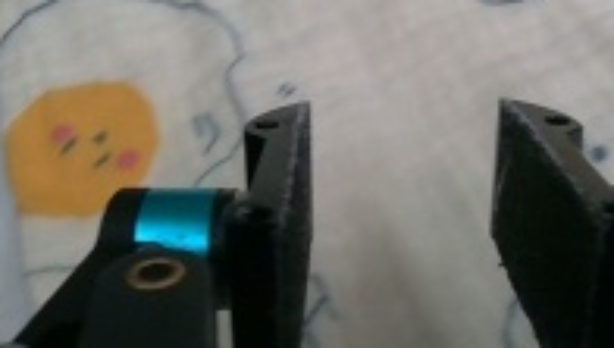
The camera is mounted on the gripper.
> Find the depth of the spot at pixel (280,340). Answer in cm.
8 centimeters
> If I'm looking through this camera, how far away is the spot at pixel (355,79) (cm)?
15 centimeters
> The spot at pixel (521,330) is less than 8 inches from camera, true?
yes
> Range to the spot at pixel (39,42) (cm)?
17 centimeters
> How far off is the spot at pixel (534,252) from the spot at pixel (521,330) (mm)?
38 millimeters
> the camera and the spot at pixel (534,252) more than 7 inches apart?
no
